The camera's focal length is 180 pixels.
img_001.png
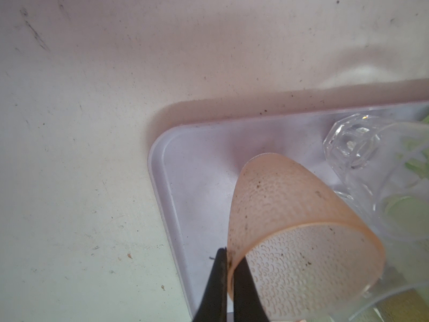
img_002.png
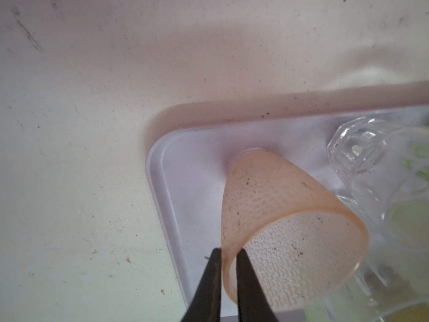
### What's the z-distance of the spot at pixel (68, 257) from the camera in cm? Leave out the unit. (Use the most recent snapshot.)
20.6

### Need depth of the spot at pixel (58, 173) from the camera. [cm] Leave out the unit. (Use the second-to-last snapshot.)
16.6

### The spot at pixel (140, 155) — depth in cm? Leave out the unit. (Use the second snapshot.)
15.2

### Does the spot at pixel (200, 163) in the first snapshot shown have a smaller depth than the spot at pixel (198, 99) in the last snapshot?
nope

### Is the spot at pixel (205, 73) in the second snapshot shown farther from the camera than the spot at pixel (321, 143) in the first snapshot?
nope

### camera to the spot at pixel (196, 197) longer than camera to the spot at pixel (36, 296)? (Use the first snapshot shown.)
nope

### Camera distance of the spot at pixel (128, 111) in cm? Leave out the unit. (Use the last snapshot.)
13.7

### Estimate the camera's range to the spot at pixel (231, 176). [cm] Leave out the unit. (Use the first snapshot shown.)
16.3

